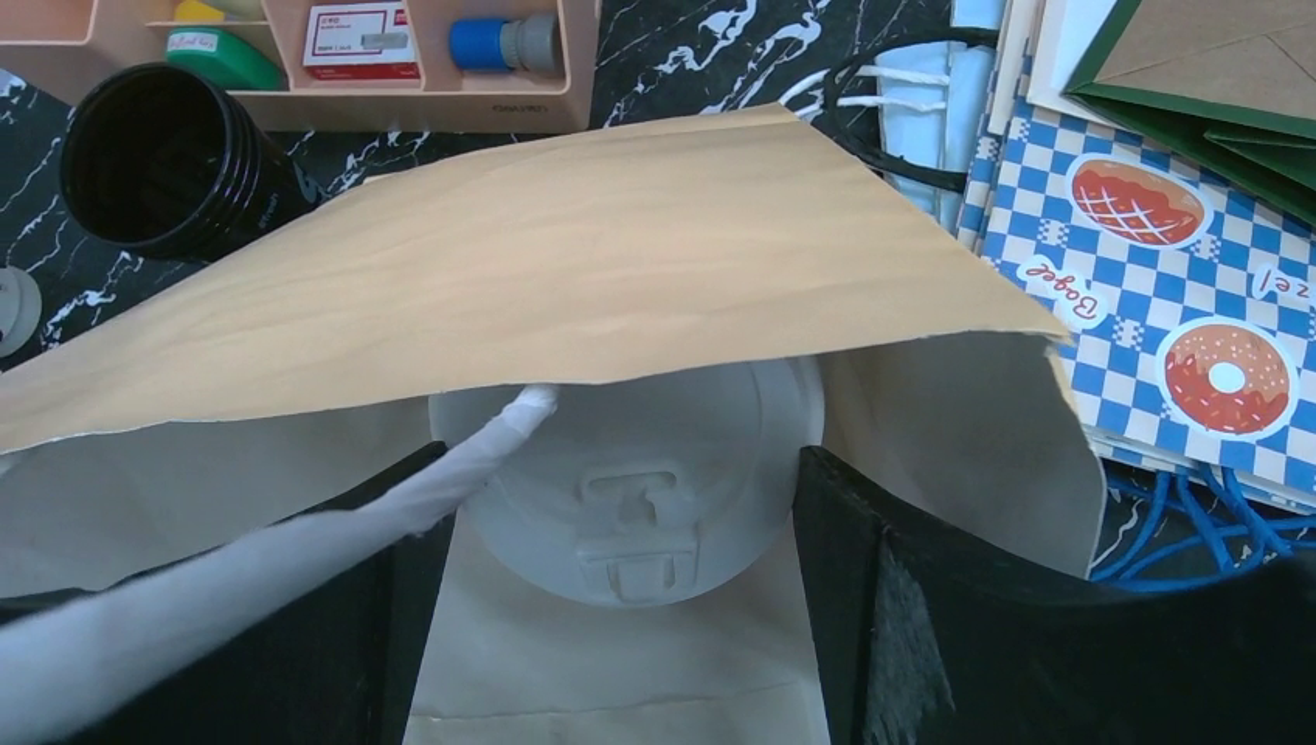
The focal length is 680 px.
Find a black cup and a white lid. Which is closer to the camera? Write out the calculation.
Black cup: at (162, 155), depth ≈ 34.3 cm
White lid: at (630, 495), depth ≈ 14.3 cm
Depths: 14.3 < 34.3
Closer to the camera: white lid
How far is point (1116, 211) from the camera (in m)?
0.276
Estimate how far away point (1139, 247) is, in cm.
27.1
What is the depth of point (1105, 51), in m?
0.283
